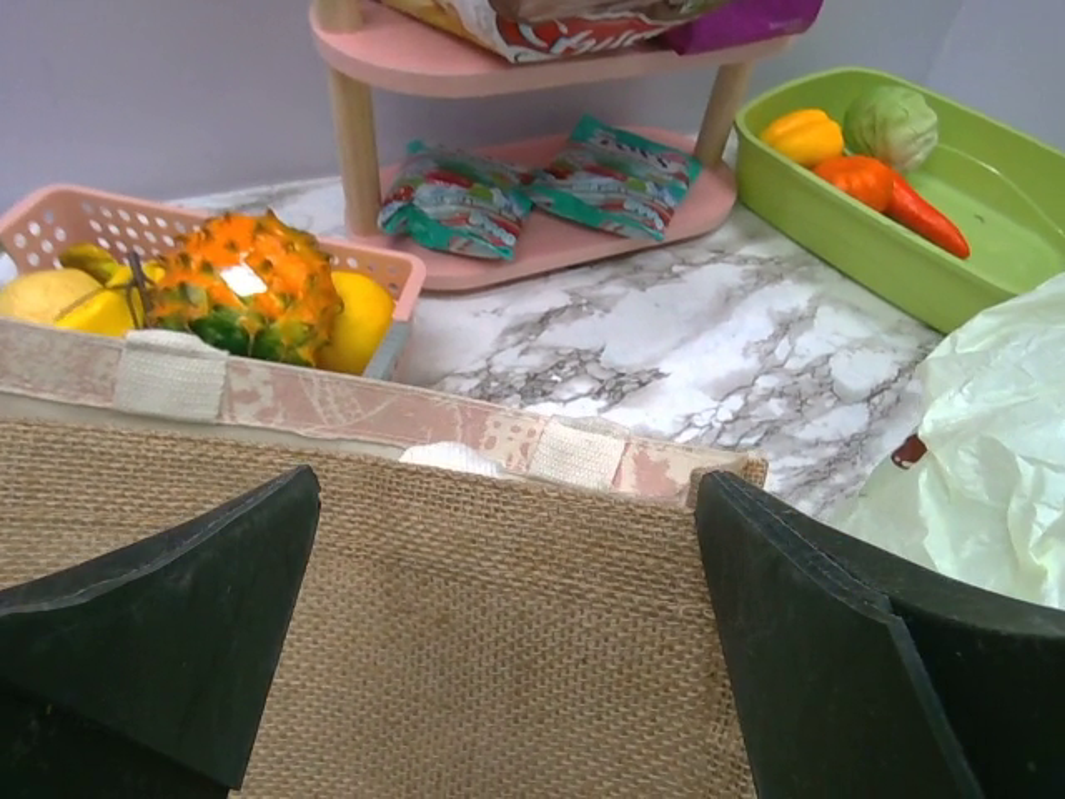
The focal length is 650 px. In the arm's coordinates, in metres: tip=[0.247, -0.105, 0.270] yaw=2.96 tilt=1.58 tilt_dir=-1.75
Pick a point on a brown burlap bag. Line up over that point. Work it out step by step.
Brown burlap bag: at (501, 640)
Going straight down, the gripper lands at: (502, 554)
Offset right in the image: about 0.002 m
Offset up in the image: about -0.017 m
Image right, in the arm's axes = (cos(yaw), sin(yaw)) = (cos(2.96), sin(2.96)) = (-0.984, 0.181)
Image up, in the arm's axes = (-sin(yaw), cos(yaw)) = (-0.181, -0.984)
Move = offset right * image right + offset up * image up = 0.002 * (-0.984, 0.181) + (-0.017) * (-0.181, -0.984) = (0.001, 0.017) m
Goal = tip + move = (0.247, -0.105) + (0.001, 0.017) = (0.248, -0.088) m
Distance to move = sqrt(0.001^2 + 0.017^2) = 0.017 m
Lined up before the move (within 0.02 m)? 0.017 < 0.02, so yes
